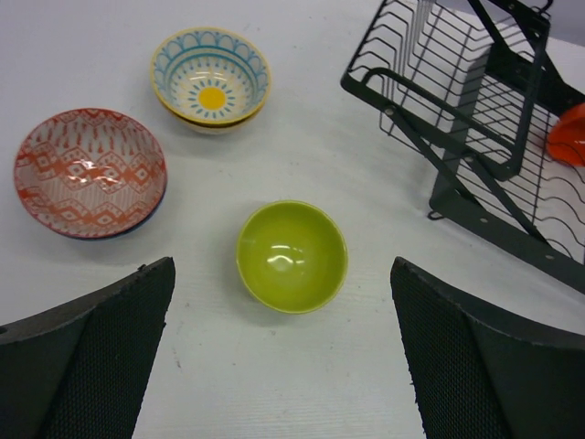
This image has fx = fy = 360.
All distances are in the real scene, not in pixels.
Measure how far the point at (536, 165) and the point at (51, 239) are from each other.
=> They're about 65.9 centimeters apart.
How much farther than the point at (69, 370) is the point at (530, 271) from the camera?
=> It's 41.7 centimeters deeper.
What's the depth to the point at (536, 165)?
=> About 55.5 centimeters from the camera.
How far off is the point at (166, 90) from the point at (69, 370)?
=> About 36.0 centimeters apart.
which is deeper the point at (51, 239) or the point at (363, 253)
=> I think the point at (363, 253).
Work out how far the point at (51, 413) is from the camera's viewpoint.
=> About 7.3 centimeters from the camera.
